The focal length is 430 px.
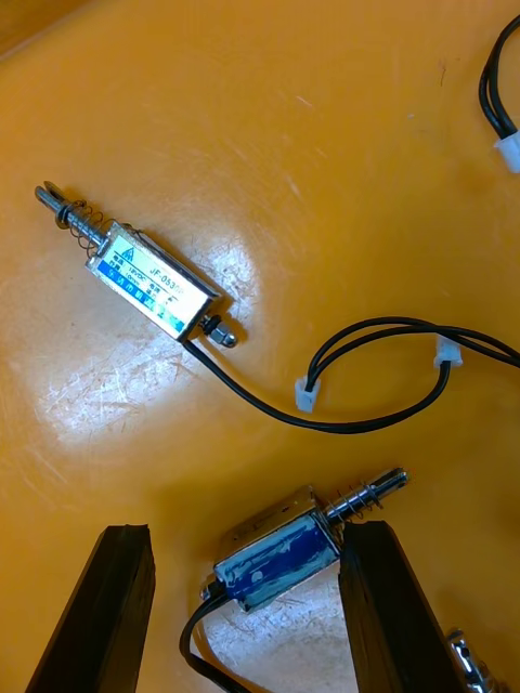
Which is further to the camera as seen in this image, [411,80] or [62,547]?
[62,547]

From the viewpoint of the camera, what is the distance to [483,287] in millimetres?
105

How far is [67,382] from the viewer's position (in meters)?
0.12

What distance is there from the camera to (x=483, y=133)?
102mm

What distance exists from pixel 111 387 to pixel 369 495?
7.5cm

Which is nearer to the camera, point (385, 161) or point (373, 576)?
point (373, 576)

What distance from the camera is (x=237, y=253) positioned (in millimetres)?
111

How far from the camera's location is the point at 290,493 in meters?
0.12

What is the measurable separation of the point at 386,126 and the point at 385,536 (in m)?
0.10

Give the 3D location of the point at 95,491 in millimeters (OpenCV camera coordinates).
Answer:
(-44, 44, 121)

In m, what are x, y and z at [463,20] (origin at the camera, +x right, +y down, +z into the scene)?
(0.051, -0.075, 0.100)

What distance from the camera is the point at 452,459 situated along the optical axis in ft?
0.36

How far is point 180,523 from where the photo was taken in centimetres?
11.9

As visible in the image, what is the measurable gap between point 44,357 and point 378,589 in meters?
0.10

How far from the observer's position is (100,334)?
0.382 feet

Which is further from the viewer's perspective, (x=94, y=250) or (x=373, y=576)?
(x=94, y=250)

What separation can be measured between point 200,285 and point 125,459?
0.181 ft

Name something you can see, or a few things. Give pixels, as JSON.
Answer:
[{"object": "black cable", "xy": [372, 423]}]
